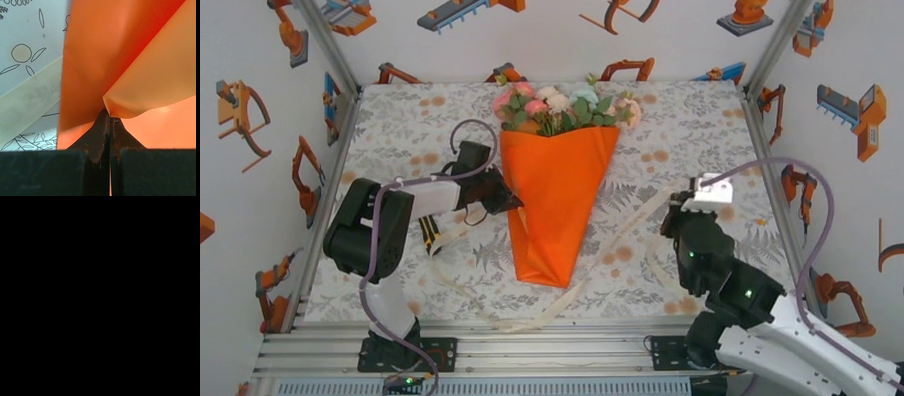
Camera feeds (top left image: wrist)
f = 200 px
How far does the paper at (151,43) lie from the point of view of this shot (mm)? Its depth is about 126 millimetres.
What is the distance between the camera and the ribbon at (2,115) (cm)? The ribbon at (2,115) sits about 10.6 centimetres away.
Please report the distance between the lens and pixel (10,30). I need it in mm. Estimated at 88 millimetres.
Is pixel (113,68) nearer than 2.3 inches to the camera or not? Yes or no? No.
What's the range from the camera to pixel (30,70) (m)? Its depth is about 0.103 metres.
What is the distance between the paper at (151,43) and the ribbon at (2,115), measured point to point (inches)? Close to 3.8 inches.
